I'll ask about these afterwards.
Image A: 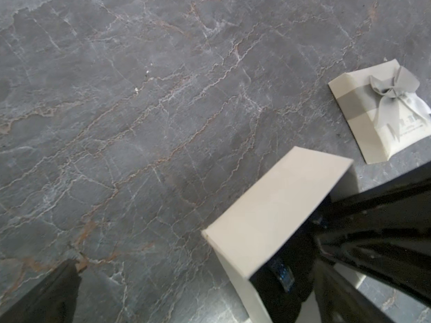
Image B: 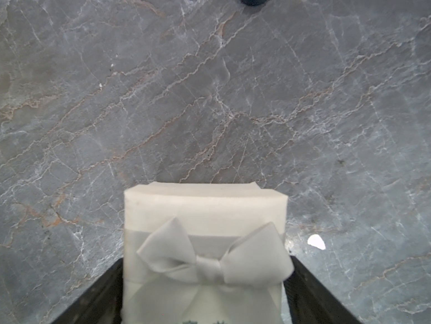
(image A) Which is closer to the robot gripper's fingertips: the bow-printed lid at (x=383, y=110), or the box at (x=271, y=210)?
the box
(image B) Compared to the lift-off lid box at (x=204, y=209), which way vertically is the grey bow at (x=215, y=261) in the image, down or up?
down
